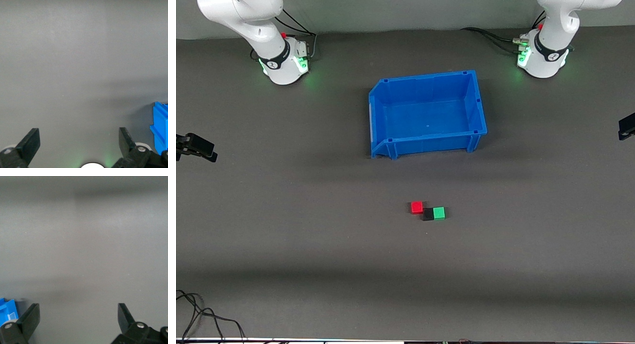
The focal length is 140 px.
<question>How much distance separates the camera from the table near (79, 140)? No need to be exact. Use a full sentence.</question>
<answer>The camera sees the table near (79, 140) at a depth of 659 mm.</answer>
<question>Find the real distance, not the image one, between the table near (79, 140) and the surface at (100, 110). No need to be exact. Use a full sentence.</question>
<answer>The Euclidean distance from the table near (79, 140) to the surface at (100, 110) measures 192 mm.</answer>
<question>Quick one: depth of the surface at (70, 125)? No need to be exact. Use a full sentence.</question>
<answer>In this image, the depth of the surface at (70, 125) is roughly 639 mm.</answer>
<question>Is the surface at (162, 145) nearer to the point the photo was taken from than the surface at (122, 144)? Reply YES or NO.</question>
<answer>NO</answer>
<question>Depth to the surface at (34, 44), please. No need to be exact. Use a full sentence.</question>
<answer>Judging by eye, the surface at (34, 44) is 551 mm from the camera.</answer>
